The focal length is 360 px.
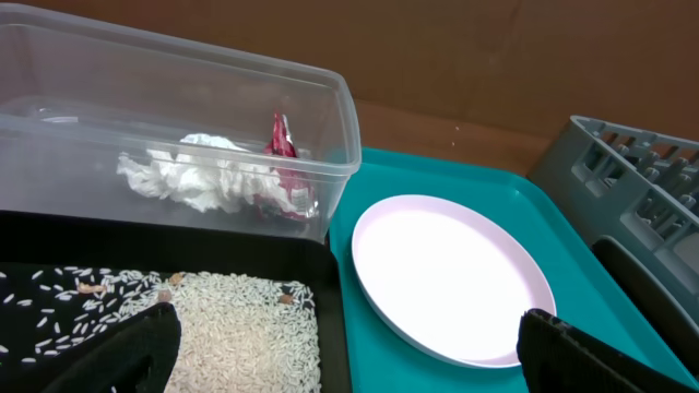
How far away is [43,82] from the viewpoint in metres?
0.349

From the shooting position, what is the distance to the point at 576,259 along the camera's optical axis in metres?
0.401

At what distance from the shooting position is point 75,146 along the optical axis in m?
0.212

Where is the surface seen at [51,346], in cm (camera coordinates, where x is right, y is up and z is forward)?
(-17.5, -8.7, 20.6)

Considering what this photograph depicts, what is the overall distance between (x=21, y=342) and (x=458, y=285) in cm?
30.8

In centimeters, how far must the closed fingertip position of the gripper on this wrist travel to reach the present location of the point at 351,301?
19.6

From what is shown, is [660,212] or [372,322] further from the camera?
[660,212]

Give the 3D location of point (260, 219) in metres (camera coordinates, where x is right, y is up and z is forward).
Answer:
(-0.069, -0.017, 0.272)

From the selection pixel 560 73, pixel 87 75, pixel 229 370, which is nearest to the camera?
pixel 229 370

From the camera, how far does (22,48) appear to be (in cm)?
32.3

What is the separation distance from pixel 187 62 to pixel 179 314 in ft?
0.814

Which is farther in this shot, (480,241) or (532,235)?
(532,235)

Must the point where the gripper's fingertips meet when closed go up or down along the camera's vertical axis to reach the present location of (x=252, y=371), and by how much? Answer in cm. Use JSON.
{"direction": "down", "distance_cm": 7.5}

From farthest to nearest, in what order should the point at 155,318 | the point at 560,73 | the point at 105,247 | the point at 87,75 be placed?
the point at 560,73 → the point at 87,75 → the point at 105,247 → the point at 155,318

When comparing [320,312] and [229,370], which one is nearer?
[229,370]

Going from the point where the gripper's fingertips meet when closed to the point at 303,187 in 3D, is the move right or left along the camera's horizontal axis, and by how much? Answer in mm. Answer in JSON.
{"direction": "left", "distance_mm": 32}

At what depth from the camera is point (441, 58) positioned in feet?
1.898

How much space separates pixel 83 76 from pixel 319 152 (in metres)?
0.247

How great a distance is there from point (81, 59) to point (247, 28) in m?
0.245

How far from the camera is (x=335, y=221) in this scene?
353 mm

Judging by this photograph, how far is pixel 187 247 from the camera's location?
25.4cm

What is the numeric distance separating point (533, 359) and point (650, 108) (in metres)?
0.812

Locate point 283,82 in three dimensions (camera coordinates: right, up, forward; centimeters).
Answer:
(-7.1, 12.1, 37.1)

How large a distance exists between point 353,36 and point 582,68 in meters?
0.404

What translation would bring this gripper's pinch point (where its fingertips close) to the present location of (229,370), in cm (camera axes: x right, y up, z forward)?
(-7.4, -7.3, 12.3)

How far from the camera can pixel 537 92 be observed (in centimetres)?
63.1

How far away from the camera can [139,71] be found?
0.354 metres
